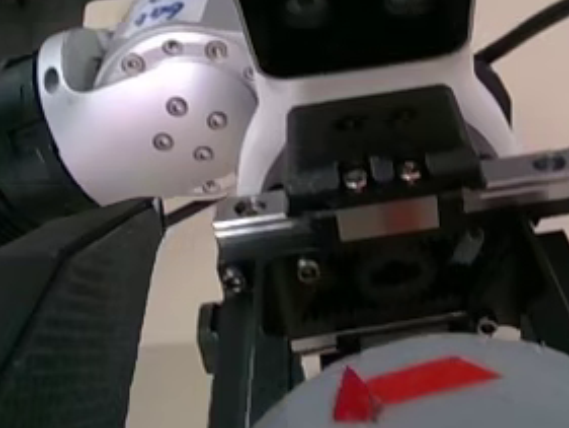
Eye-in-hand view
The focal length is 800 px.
Q1. Tell me how far into the scene pixel column 239, row 254 sits, measured from the camera. (Unit: millimetres) No need to be exact. Tell me briefly.
A1. Roughly 149 millimetres from the viewpoint.

Q2. I want to know how far pixel column 428, row 59 is from pixel column 529, row 220. (Unit: millimetres) No need to be exact. Tell me briefly.
A2. The distance is about 38 millimetres.

Q3. distance from camera to pixel column 529, row 220, in millimetres? No need to be exact. Tell me briefly.
A3. Pixel column 529, row 220 sits about 150 millimetres away.

Q4. What depth would a depth sensor at the camera report for pixel column 387, row 76, in millimetres? No need to be exact. Tell me briefly.
A4. Pixel column 387, row 76 sits about 160 millimetres away.

Q5. Not the pixel distance, the real one: how far is pixel column 557, row 201 from pixel column 239, row 254, in millimetres? No need to be exact. Tell me briefly.
A5. Close to 60 millimetres.

Q6. Please estimate how far pixel column 260, row 27 lies from pixel column 365, row 112. (Unit: millimetres) No need to be exact. Tell me briefly.
A6. It's about 31 millimetres.

Q7. Is pixel column 365, row 112 nearer than 120 millimetres to the camera or not? (Y/N)
A7. N

